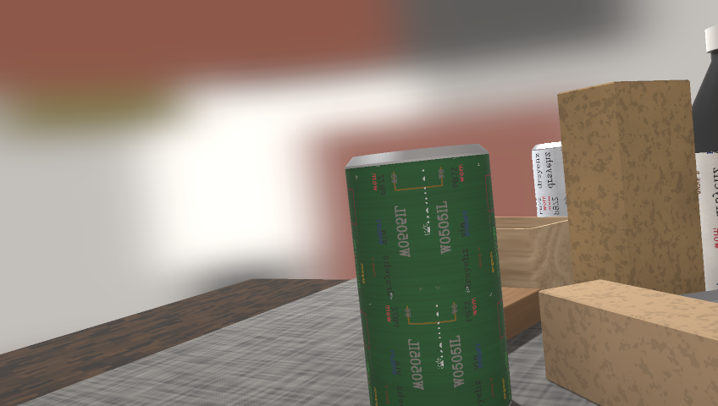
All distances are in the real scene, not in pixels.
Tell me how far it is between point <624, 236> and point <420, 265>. 13 cm
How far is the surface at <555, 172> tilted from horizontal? 90 deg
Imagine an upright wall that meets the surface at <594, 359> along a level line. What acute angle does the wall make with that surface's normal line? 90 deg
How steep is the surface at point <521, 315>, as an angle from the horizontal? 90 deg
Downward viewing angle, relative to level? 3 deg
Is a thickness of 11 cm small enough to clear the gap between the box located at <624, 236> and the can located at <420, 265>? nope
